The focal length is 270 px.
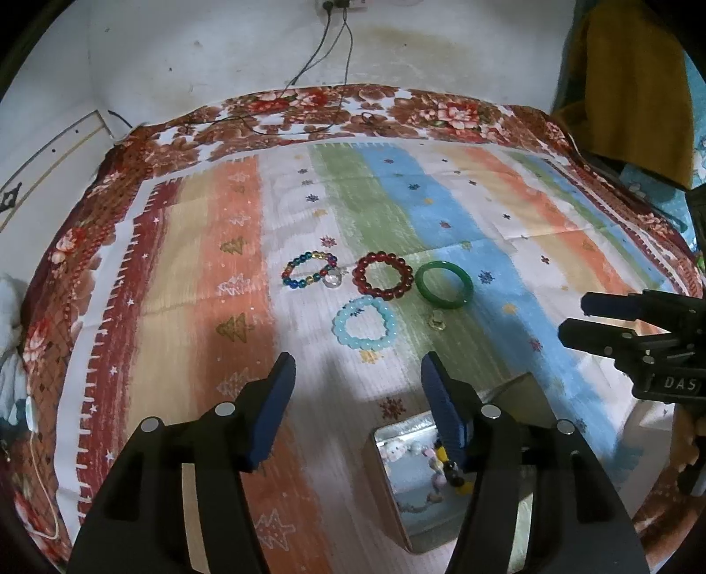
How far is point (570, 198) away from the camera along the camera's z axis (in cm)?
56.7

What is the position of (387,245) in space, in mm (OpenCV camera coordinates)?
(42, -64, 370)

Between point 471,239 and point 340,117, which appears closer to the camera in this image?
point 471,239

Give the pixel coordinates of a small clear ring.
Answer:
[436, 319]

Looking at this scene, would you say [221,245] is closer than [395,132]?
Yes

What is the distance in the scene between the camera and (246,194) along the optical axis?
1.426 ft

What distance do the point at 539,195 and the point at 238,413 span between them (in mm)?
728

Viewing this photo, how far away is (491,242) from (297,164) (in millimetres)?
409

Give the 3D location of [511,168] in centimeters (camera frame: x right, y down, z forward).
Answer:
(43.0, -34.4, 61.5)

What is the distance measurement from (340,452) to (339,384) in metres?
0.065

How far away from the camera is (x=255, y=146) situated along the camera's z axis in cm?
57.1

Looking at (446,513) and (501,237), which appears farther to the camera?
(501,237)

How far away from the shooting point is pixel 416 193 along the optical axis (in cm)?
46.4

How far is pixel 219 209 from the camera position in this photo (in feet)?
1.331

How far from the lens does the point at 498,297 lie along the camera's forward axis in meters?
0.320

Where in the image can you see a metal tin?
(388,481)

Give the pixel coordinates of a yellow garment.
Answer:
[636,88]

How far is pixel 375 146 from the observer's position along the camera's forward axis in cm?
59.2

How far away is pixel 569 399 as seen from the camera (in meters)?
0.223

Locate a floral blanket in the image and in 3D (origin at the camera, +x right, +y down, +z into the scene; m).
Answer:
(308, 110), at (-0.158, -0.585, 0.726)

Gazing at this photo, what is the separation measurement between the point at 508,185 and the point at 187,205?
69.3cm

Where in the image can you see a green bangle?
(443, 284)
